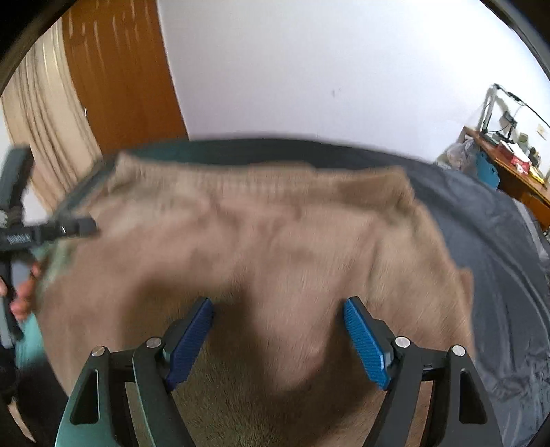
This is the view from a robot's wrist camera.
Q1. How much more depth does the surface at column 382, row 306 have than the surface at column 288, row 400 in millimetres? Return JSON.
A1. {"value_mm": 34}

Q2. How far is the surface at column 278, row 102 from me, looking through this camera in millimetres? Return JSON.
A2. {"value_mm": 1262}

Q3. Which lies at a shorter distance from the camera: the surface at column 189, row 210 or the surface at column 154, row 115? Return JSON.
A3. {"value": "surface at column 189, row 210"}

